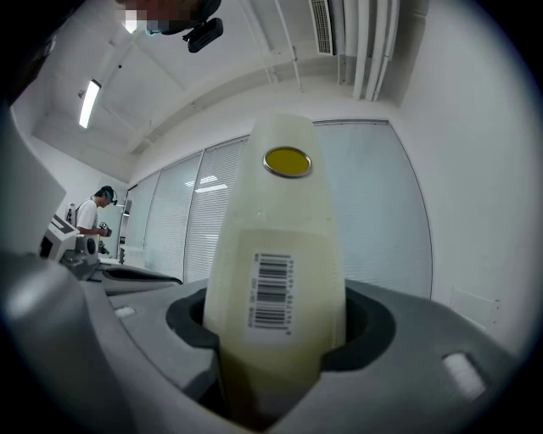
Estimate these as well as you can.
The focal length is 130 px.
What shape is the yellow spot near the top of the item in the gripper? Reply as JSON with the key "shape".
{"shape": "oval"}

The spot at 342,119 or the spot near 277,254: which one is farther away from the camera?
the spot at 342,119

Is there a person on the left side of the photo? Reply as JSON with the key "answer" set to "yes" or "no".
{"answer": "yes"}

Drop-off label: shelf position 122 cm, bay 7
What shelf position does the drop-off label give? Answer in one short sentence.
The label gives a shelf position of 122 cm.

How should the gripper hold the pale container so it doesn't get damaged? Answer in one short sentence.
Grip it firmly enough that it doesn't slip, but without squeezing so hard that it dents.

